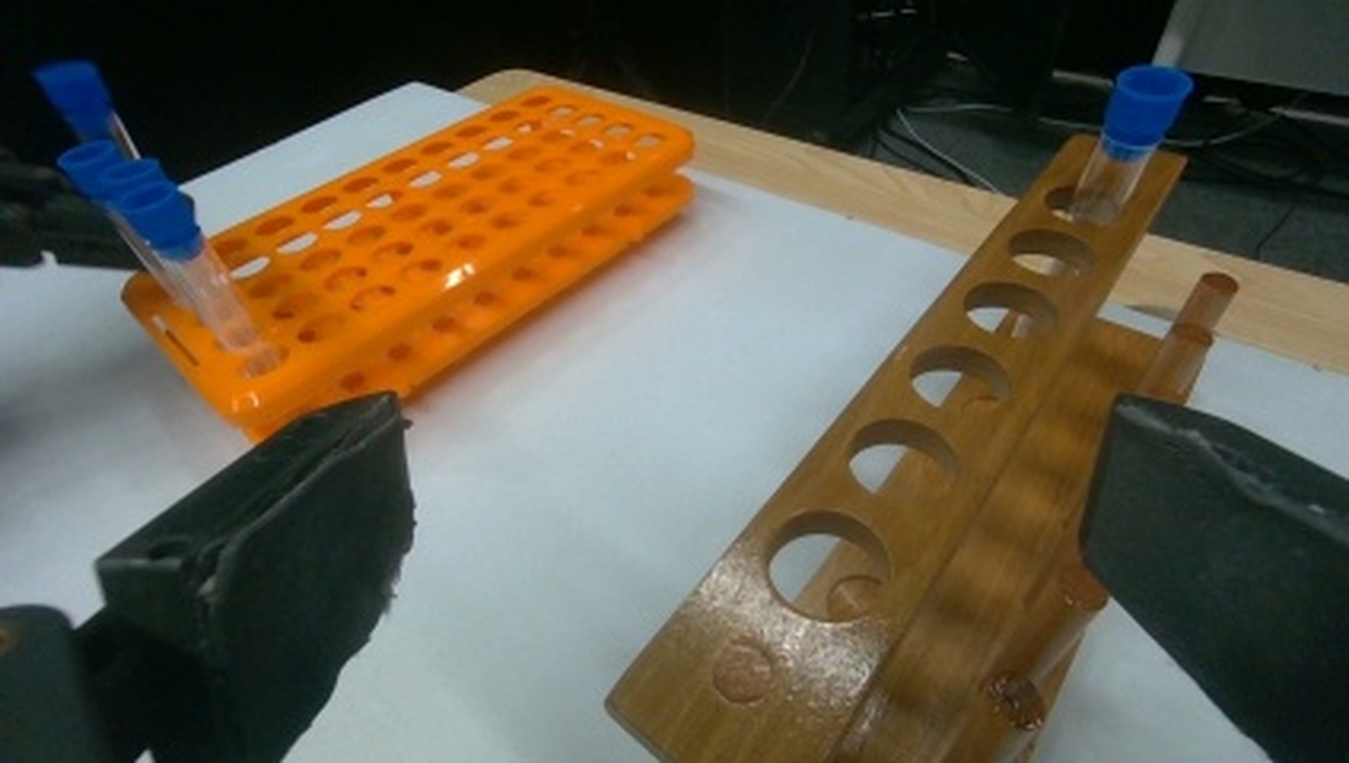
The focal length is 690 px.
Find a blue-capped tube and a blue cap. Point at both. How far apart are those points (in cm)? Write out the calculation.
Blue-capped tube: at (1153, 87), depth ≈ 17.6 cm
Blue cap: at (151, 205), depth ≈ 20.2 cm
Offset across the image ≈ 27.8 cm
Depth offset = 20.2 - 17.6 = 2.6 cm
Straight-line distance = √(offset across the image² + depth offset²) = √(27.8² + 2.6²) = 27.9 cm
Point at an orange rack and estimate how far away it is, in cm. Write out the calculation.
Position in the image: (396, 265)
Edge pixels: (183, 374), (688, 139)
Size in the image = √((688 - 183)² + (374 - 139)²) = 557 px
True size ≈ 23.8 cm
Distance = focal length × true size / size in the image = 690 × 23.8 / 557 = 29.5 cm
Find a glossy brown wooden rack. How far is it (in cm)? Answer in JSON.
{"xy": [761, 656], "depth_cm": 11.9}
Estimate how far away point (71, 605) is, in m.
0.238
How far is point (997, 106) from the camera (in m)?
1.800
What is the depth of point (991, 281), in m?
0.184
